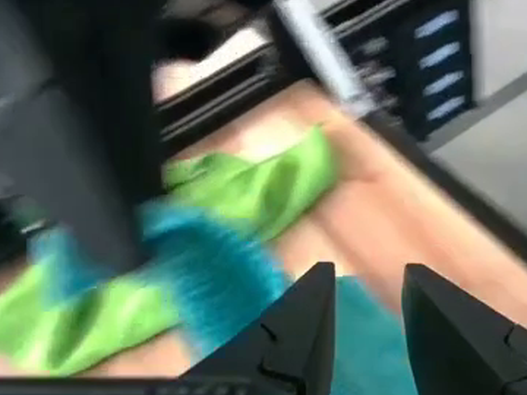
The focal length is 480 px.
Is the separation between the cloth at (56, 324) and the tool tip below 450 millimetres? Yep
